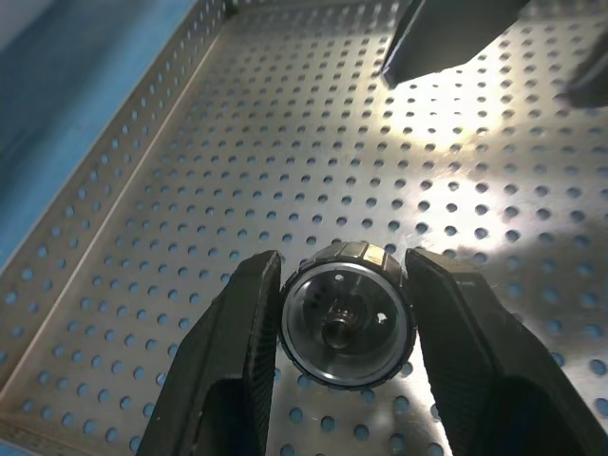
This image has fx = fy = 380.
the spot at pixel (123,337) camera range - 21.1 cm.
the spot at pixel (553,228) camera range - 17.9 cm.
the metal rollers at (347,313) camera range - 9.5 cm.
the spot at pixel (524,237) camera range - 18.1 cm.
